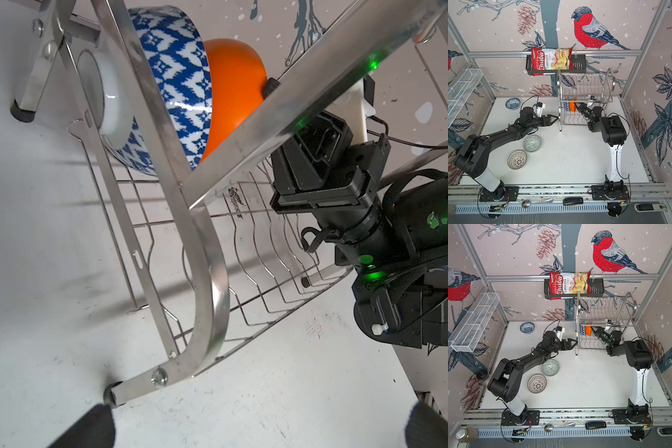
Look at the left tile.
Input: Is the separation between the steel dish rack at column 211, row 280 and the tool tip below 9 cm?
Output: Yes.
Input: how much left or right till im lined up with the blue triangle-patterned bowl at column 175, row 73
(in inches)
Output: Left 2 in.
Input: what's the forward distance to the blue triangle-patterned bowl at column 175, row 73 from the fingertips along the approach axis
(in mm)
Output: 149 mm.
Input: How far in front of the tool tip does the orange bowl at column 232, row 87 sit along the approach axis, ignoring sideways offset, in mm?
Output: 174 mm.
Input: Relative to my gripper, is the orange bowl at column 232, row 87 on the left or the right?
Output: Left.
